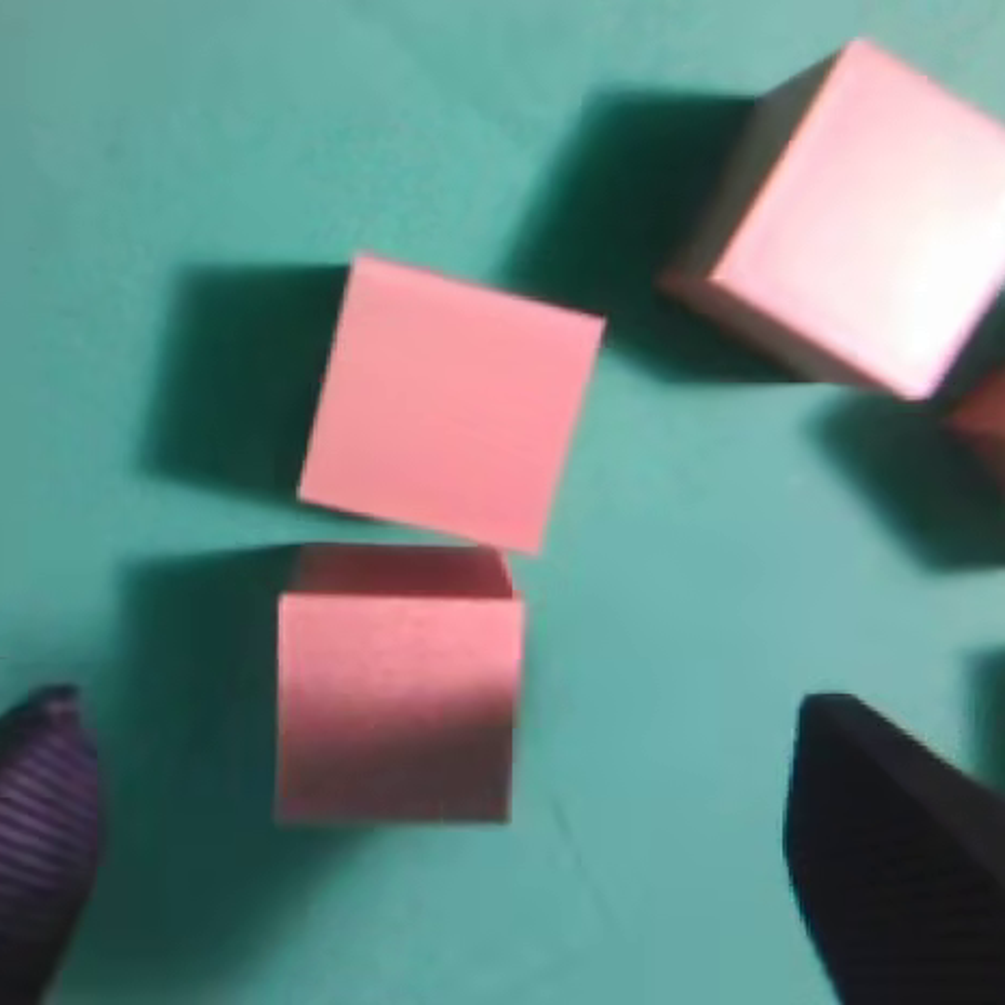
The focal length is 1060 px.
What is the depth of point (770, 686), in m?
0.167
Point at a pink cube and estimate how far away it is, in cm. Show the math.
Location: (878, 210)
Endpoints: (737, 147), (989, 303)
Size in pixels = √((989 − 737)² + (303 − 147)²) = 296 px
Actual size ≈ 3.8 cm
Distance = focal length × actual size / size in pixels = 1060 × 3.8 / 296 = 13.6 cm
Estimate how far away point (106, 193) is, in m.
0.151
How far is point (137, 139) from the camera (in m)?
0.150
